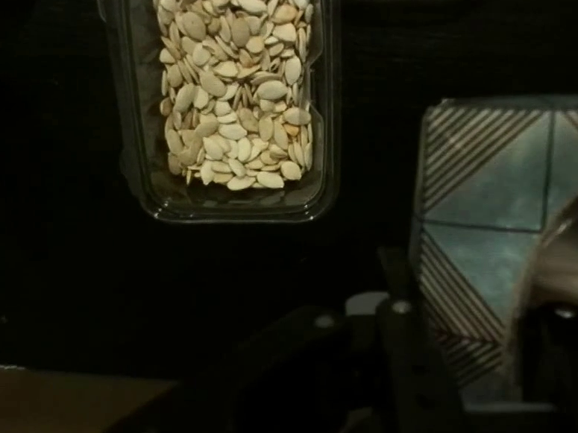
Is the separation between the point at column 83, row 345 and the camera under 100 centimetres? yes
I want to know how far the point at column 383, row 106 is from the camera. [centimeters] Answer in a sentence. I'd estimate 40.9 centimetres.
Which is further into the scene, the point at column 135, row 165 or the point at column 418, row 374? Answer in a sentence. I think the point at column 135, row 165.
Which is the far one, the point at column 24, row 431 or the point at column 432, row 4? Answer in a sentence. It would be the point at column 24, row 431.
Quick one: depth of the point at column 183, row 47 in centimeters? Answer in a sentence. It's about 37.3 centimetres away.
